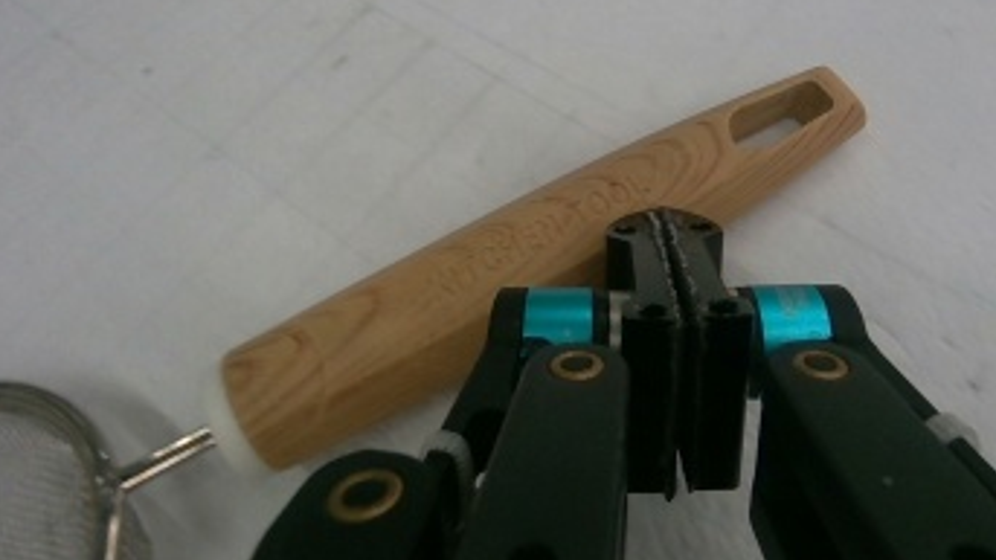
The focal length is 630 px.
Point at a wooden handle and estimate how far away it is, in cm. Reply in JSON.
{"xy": [376, 349], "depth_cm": 10.1}
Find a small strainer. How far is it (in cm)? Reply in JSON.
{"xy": [59, 532], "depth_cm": 10.1}
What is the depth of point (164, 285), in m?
0.12
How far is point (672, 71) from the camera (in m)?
0.14
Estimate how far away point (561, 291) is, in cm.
8.2
